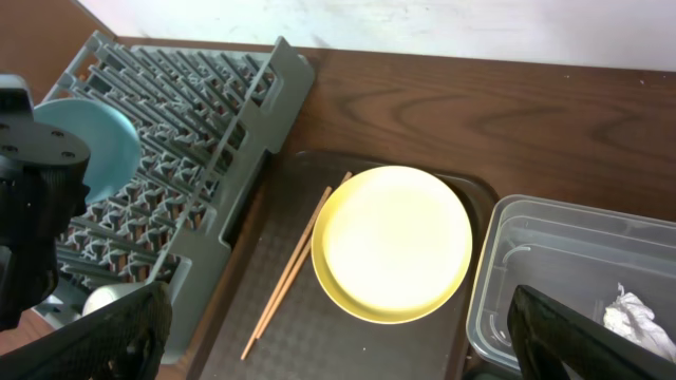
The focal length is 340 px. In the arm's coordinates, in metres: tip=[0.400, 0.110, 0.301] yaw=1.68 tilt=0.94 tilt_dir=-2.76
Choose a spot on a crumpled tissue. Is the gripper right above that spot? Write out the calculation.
Crumpled tissue: at (634, 318)
Going straight down, the gripper lands at: (439, 347)
Error right in the picture: about 0.165 m
Error up in the picture: about 0.021 m
Picture right, in the arm's axes = (cos(yaw), sin(yaw)) = (cos(1.68), sin(1.68)) = (-0.109, 0.994)
Picture up, in the arm's axes = (-sin(yaw), cos(yaw)) = (-0.994, -0.109)
Move = error right * picture right + error up * picture up = 0.165 * (-0.109, 0.994) + 0.021 * (-0.994, -0.109) = (-0.039, 0.162) m
Target = tip + move = (0.400, 0.110) + (-0.039, 0.162) = (0.361, 0.272) m
Length of the move = sqrt((-0.039)^2 + 0.162^2) = 0.167 m
Lined up (within 0.02 m)? 0.167 >= 0.02, so no
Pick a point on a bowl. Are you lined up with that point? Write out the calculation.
Bowl: at (100, 149)
Going straight down, the gripper lands at: (439, 347)
Error right in the picture: about -0.306 m
Error up in the picture: about 0.187 m
Picture right, in the arm's axes = (cos(yaw), sin(yaw)) = (cos(1.68), sin(1.68)) = (-0.109, 0.994)
Picture up, in the arm's axes = (-sin(yaw), cos(yaw)) = (-0.994, -0.109)
Move = error right * picture right + error up * picture up = -0.306 * (-0.109, 0.994) + 0.187 * (-0.994, -0.109) = (-0.153, -0.325) m
Target = tip + move = (0.400, 0.110) + (-0.153, -0.325) = (0.247, -0.215) m
Length of the move = sqrt((-0.153)^2 + (-0.325)^2) = 0.359 m
Lined up (within 0.02 m)? 0.359 >= 0.02, so no
